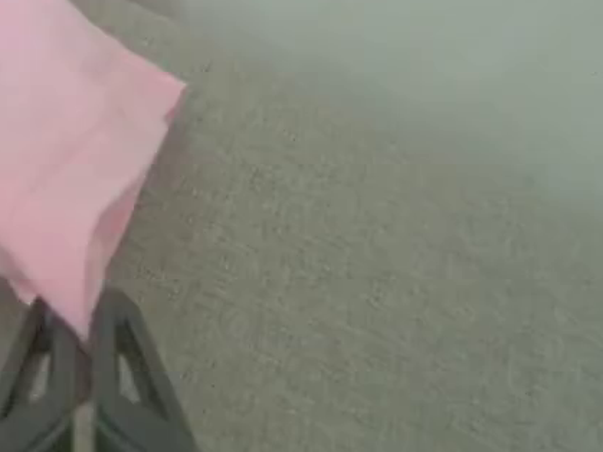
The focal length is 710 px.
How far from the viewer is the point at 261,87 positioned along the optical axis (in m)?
0.278

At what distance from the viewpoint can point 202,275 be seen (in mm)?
212

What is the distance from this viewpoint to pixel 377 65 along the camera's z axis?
0.407 metres

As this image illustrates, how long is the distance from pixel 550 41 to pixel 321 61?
0.108m

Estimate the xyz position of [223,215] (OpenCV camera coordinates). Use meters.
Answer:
(-0.025, -0.003, 0.230)

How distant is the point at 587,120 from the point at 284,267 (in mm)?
245

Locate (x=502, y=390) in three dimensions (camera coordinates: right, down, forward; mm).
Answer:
(60, 51, 249)

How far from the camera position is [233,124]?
0.846ft

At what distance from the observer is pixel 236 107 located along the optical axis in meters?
0.265

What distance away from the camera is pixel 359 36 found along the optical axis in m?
0.395

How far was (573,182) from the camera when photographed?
0.451 metres

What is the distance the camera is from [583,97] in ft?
1.325

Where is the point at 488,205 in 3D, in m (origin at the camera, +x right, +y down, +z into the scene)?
(0.067, -0.008, 0.301)

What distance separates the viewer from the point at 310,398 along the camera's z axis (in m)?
0.208
